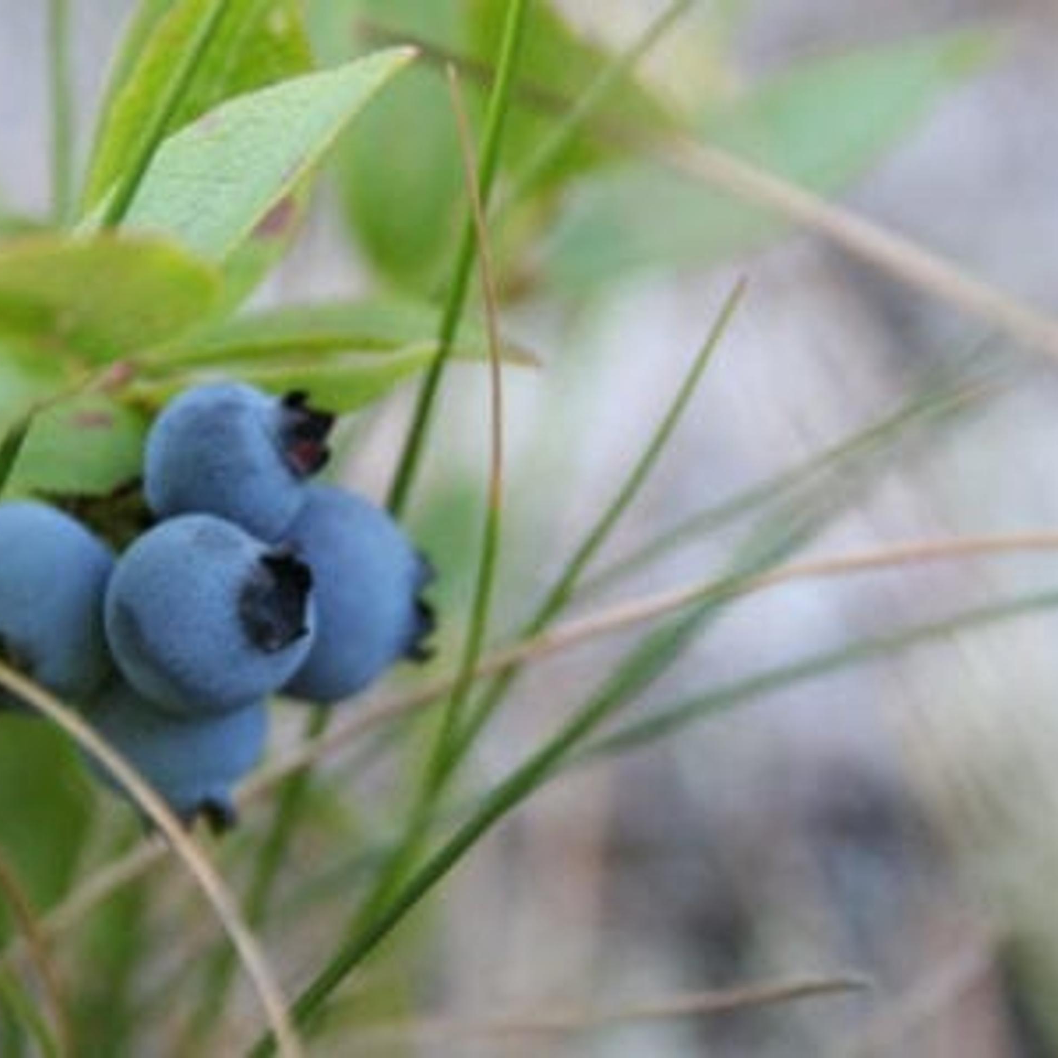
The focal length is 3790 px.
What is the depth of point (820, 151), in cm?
20.6
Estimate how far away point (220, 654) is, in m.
0.146
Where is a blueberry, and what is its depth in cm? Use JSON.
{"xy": [22, 602], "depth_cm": 15.1}
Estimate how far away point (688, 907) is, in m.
0.261
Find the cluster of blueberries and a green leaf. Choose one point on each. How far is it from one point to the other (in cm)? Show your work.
Cluster of blueberries: pixel (194, 595), depth ~ 14.5 cm
Green leaf: pixel (773, 140), depth ~ 20.9 cm
Gap in the image plane ~ 3.9 cm
Depth gap = 20.9 - 14.5 = 6.4 cm
Distance = sqrt(gap in the image plane**2 + depth gap**2) = sqrt(3.9**2 + 6.4**2) = 7.5 cm
